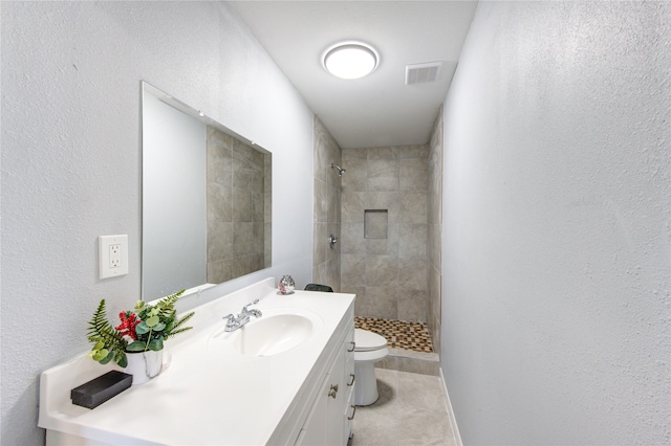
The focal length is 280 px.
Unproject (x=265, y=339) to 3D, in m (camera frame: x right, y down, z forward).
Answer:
(-0.32, 0.53, 1.26)

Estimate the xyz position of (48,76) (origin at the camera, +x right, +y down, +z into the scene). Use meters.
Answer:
(-0.67, -0.34, 0.65)

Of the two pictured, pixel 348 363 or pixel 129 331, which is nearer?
pixel 129 331

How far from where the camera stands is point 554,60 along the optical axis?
0.61 m

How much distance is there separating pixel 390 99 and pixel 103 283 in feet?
7.14

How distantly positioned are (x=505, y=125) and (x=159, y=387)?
127cm

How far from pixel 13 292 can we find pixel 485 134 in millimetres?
1490

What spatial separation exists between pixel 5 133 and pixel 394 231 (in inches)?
132

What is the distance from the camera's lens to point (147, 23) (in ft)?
2.96

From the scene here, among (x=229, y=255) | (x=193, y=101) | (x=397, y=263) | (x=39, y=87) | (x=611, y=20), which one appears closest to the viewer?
(x=611, y=20)

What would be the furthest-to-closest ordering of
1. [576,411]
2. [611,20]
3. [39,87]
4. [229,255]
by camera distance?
[229,255]
[39,87]
[576,411]
[611,20]

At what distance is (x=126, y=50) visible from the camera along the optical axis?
2.73 ft

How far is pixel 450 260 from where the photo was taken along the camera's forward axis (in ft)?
6.31

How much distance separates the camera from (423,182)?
3.48 meters

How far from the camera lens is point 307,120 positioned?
93.6 inches

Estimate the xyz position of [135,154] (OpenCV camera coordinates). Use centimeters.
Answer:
(-63, -22, 88)

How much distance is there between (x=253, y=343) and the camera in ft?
3.87

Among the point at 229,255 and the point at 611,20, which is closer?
the point at 611,20

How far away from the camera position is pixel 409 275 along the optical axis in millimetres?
3525

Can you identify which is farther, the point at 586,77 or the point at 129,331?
the point at 129,331

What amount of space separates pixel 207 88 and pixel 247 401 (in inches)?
46.3

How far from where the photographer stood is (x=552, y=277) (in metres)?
0.62

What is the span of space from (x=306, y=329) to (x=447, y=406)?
144cm
